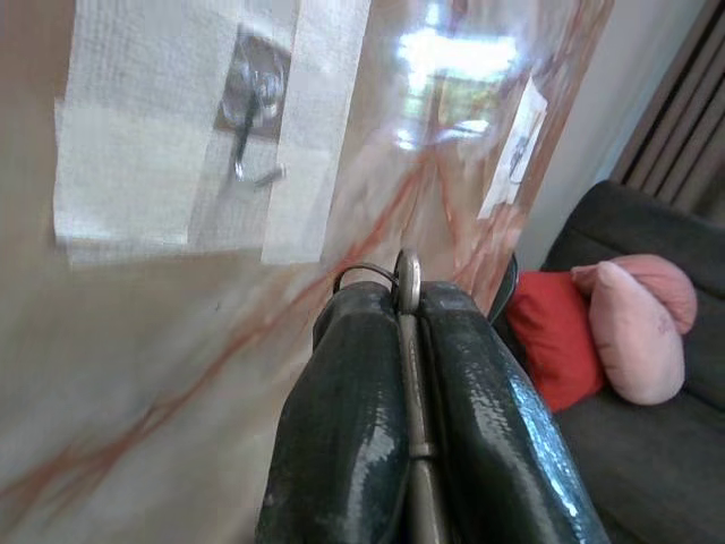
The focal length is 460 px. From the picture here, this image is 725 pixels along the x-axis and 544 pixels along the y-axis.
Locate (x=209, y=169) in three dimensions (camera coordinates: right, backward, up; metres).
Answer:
(-0.040, -0.120, 0.025)

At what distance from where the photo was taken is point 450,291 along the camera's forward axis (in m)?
0.087

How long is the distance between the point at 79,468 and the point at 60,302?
0.057 meters

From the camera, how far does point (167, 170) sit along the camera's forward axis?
0.109m

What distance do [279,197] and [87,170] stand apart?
6.3 cm

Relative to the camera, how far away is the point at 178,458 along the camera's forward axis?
165 mm

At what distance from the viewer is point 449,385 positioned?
6.2 cm

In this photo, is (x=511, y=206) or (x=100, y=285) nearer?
(x=100, y=285)

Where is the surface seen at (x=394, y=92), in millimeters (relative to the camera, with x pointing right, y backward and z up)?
(12, -181, 67)

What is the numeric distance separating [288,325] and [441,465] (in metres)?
0.136

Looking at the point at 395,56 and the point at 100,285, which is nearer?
the point at 100,285

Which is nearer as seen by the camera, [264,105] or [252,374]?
[264,105]

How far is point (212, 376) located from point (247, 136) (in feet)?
0.280

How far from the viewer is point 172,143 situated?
0.108 metres

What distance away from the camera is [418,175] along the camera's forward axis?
235 millimetres

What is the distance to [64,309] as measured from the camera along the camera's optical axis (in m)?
0.103

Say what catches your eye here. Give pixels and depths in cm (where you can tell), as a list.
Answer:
- dark sofa [657,421]
- thin metal key ring [408,275]
- empty taped hook [252,122]: 12.5 cm

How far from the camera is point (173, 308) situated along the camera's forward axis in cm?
13.1
